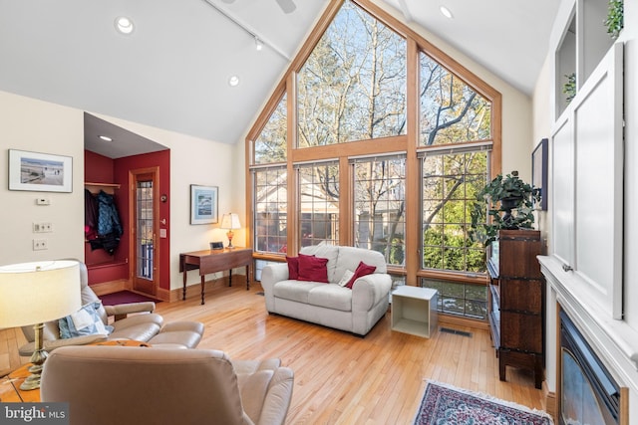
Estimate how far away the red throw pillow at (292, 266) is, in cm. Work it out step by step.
Edge pixels: (292, 256), (292, 279)
True size: about 31.3 cm
Size in the image = 279 - 256 = 23 px
Focal length: about 290 px
Distance from the camera = focal length * true size / size in the image = 290 * 31.3 / 23 = 394.7 cm
